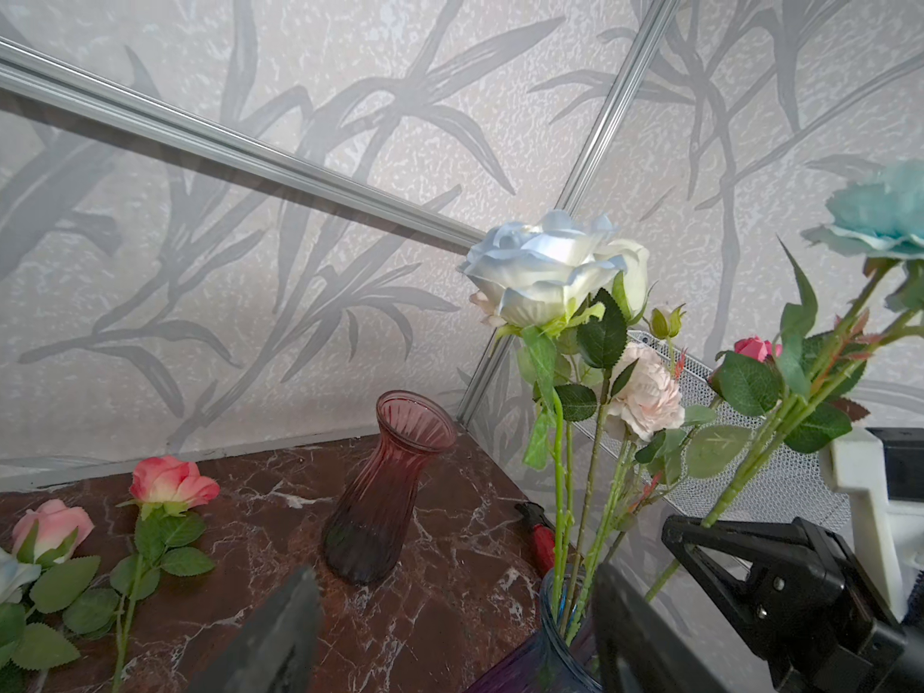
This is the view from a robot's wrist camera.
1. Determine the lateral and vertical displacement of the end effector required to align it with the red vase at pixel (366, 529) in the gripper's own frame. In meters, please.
Left: 0.098 m and down: 0.291 m.
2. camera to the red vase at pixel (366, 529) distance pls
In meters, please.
0.470 m.
